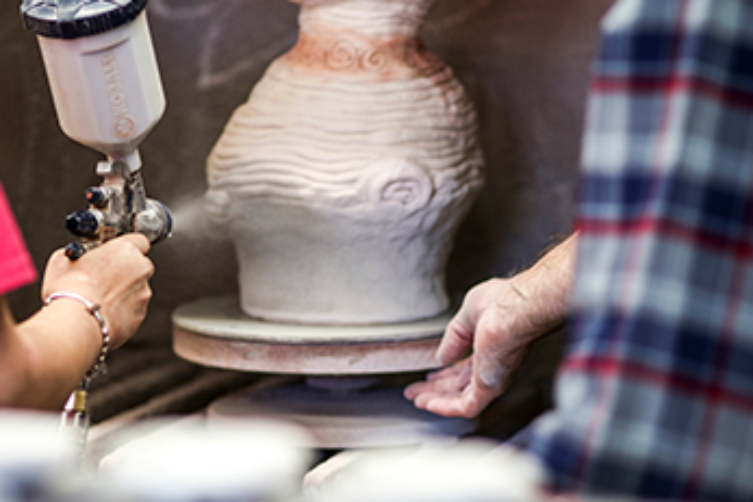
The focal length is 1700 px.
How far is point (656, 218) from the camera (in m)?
0.867
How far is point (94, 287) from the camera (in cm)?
117.4
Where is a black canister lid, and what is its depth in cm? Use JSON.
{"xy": [85, 1], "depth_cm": 125.9}
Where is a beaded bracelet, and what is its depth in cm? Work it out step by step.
Location: (100, 324)
Edge pixels: (72, 292), (105, 370)
Apparent size = √((105 − 72)² + (370 − 292)²) = 85 px
Actual size ≈ 6.2 cm
Depth = focal length × actual size / apparent size = 1700 × 6.2 / 85 = 124.0 cm
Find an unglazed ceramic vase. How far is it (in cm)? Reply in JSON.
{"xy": [350, 133], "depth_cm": 156.1}
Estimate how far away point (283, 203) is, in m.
1.571
